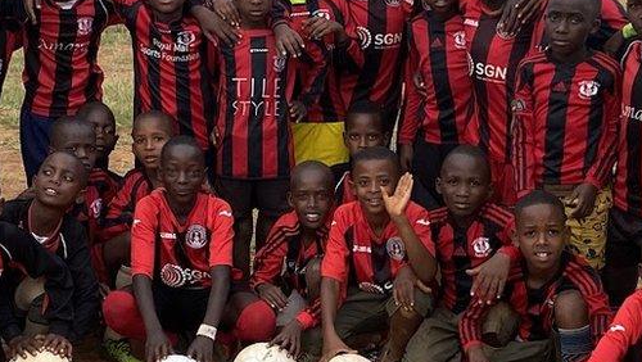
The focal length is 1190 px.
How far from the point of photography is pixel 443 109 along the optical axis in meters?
6.53

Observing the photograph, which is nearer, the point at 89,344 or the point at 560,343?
the point at 560,343

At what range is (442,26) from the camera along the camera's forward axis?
254 inches

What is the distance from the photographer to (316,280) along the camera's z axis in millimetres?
5946

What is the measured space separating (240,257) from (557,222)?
198 cm

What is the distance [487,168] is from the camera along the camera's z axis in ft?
18.3

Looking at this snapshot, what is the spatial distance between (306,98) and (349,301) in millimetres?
1351

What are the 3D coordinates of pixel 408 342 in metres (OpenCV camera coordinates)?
(0.42, 0.78, 5.74)

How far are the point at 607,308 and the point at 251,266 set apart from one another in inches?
99.7

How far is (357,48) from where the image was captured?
6709mm

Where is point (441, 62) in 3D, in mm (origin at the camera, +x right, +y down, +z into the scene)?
(644, -638, 6446)

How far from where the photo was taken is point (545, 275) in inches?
212

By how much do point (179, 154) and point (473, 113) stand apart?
1.68 meters

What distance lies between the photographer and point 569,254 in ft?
17.7

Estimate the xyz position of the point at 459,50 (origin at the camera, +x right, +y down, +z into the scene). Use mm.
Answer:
(735, -695, 6404)

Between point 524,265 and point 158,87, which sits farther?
point 158,87

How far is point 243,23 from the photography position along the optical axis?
6.41m

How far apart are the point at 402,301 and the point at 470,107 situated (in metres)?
1.39

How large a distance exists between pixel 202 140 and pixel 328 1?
1049mm

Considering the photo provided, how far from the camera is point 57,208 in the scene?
18.8ft
